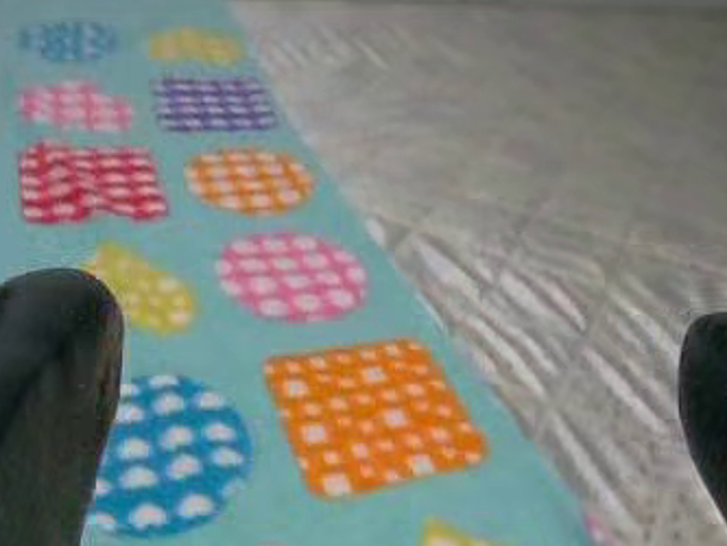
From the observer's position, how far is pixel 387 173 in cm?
94.8

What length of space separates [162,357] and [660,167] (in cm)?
67.6

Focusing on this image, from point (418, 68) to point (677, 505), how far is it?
76.3cm

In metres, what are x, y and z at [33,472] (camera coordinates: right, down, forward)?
(-0.028, 0.017, 0.074)

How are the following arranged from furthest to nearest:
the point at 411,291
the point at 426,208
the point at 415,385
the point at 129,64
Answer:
1. the point at 129,64
2. the point at 426,208
3. the point at 411,291
4. the point at 415,385

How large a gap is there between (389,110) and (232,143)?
23.2 cm

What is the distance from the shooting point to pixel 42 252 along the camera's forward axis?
73.5 cm

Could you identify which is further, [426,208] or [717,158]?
[717,158]

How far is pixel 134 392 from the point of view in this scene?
61.9 centimetres

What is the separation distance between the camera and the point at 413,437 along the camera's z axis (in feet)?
2.046

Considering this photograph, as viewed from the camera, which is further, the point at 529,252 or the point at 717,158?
the point at 717,158

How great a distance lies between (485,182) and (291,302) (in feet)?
1.062

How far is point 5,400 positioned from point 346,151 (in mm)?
912

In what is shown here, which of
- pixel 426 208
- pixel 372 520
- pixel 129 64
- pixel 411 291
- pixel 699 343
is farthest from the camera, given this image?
pixel 129 64

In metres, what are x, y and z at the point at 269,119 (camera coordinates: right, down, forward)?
(-0.106, -0.174, 1.003)

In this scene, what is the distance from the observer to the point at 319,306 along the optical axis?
2.408 ft

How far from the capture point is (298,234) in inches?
32.27

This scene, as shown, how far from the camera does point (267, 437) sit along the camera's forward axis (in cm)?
60.3

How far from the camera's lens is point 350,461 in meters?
0.597

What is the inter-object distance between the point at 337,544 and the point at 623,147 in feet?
2.388

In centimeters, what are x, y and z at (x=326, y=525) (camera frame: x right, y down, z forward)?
(-2.3, 15.6, 54.9)

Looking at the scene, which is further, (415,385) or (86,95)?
(86,95)

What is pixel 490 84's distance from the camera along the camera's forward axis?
121.1 cm
